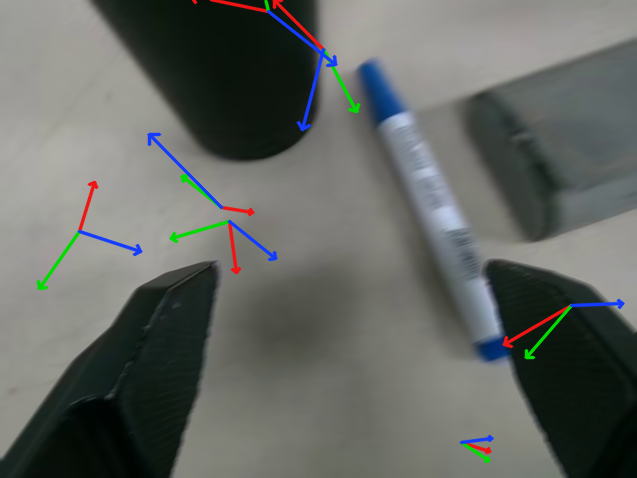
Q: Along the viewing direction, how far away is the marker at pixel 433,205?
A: 0.143m
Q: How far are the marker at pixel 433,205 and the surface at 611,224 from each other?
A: 0.072m
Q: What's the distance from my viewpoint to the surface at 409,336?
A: 0.140m
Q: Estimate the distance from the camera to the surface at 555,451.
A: 0.073m
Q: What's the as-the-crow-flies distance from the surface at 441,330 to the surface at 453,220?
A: 0.039m
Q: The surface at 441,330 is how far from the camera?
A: 0.140m
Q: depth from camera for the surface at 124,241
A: 0.163m
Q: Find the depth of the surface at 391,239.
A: 0.155m
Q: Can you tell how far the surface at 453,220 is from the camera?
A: 0.140m
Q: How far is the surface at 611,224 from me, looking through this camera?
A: 0.150m
